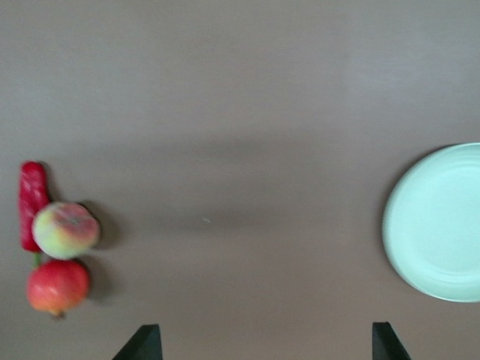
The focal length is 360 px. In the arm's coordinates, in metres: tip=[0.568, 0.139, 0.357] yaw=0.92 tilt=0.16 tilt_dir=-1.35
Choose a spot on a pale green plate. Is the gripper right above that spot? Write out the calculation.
Pale green plate: at (474, 217)
Going straight down, the gripper lands at: (307, 181)
Gap right in the picture ≈ 0.233 m
Gap up in the picture ≈ -0.047 m
Picture right, in the arm's axes = (cos(yaw), sin(yaw)) = (cos(0.92), sin(0.92)) = (0.606, 0.796)
Picture up, in the arm's axes = (-sin(yaw), cos(yaw)) = (-0.796, 0.606)
Move = gap right × picture right + gap up × picture up = 0.233 × (0.606, 0.796) + (-0.047) × (-0.796, 0.606) = (0.179, 0.157) m
Target = tip + move = (0.568, 0.139) + (0.179, 0.157) = (0.747, 0.296) m
Distance to move = √(0.179² + 0.157²) = 0.238 m
Lined up (within 0.02 m)? 0.238 ≥ 0.02, so no
